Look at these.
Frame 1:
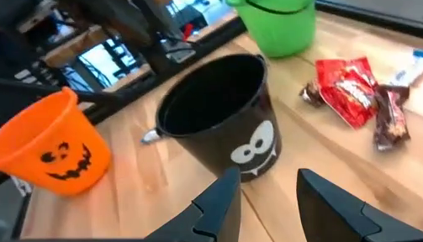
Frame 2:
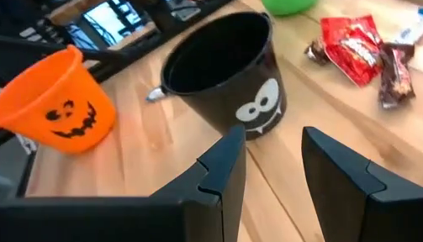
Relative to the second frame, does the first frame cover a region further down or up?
Up.
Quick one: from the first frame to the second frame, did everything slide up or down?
Up.
